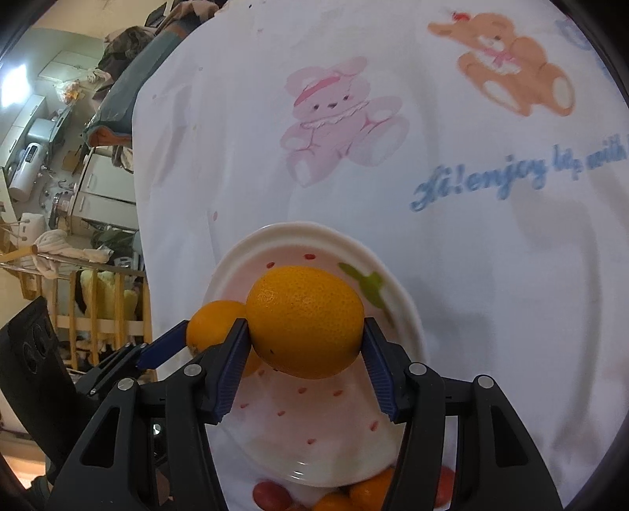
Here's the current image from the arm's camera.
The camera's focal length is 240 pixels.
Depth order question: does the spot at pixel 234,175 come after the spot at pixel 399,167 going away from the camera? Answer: Yes
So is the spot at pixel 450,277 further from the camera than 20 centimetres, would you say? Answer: No
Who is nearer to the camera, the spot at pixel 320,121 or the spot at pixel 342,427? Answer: The spot at pixel 342,427
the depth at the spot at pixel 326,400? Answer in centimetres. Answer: 15.5 centimetres
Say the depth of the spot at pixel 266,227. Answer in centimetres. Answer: 17.7 centimetres
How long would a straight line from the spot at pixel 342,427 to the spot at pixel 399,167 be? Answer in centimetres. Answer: 18.1 centimetres
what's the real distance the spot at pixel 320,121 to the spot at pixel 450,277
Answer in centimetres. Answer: 16.0 centimetres
